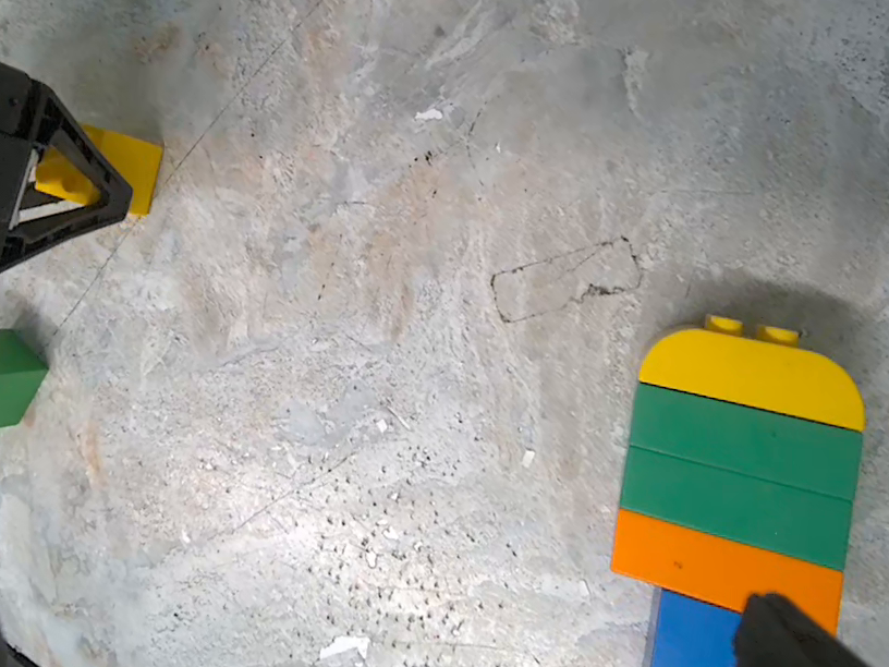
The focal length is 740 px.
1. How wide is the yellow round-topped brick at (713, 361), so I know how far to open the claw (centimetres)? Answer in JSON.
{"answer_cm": 2.5}
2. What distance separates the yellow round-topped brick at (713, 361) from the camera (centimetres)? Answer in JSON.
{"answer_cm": 23.5}
